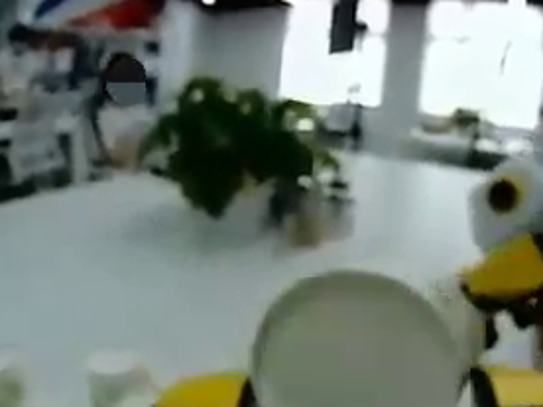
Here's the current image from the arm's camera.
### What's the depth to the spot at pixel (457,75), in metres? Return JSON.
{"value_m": 4.75}

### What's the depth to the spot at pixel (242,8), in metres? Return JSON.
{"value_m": 5.85}

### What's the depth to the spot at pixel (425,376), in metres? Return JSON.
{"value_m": 0.10}

